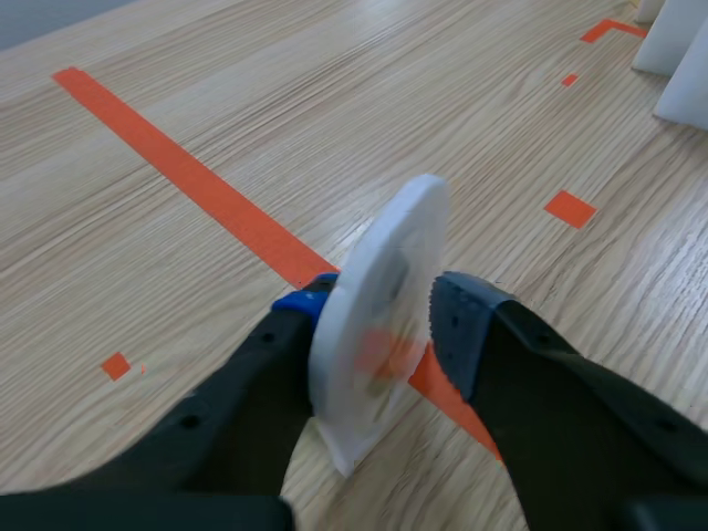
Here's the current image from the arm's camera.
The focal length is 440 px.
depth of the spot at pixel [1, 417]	161 mm
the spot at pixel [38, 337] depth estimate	180 mm
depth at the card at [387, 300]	124 mm
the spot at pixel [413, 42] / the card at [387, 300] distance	261 mm
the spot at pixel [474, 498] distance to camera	141 mm
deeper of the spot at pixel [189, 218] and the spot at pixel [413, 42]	the spot at pixel [413, 42]
